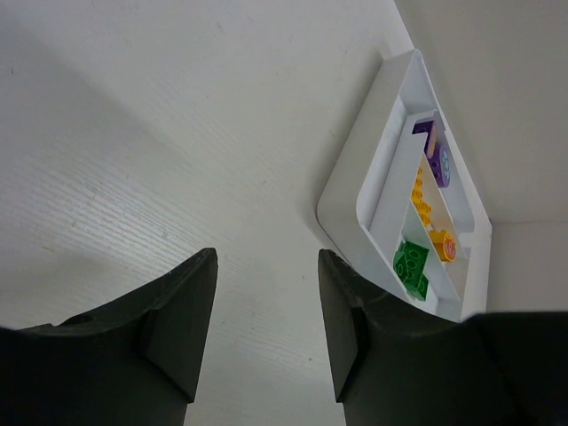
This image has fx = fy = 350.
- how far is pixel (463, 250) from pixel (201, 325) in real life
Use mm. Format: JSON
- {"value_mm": 561}
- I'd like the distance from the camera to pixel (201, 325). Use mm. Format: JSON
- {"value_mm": 122}
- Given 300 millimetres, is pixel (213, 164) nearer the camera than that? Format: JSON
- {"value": true}
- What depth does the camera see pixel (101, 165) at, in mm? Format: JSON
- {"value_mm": 184}
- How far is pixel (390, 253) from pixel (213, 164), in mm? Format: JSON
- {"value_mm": 208}
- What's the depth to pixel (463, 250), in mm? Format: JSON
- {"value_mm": 578}
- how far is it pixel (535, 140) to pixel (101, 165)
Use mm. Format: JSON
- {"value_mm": 751}
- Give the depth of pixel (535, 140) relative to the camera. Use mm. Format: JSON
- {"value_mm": 654}
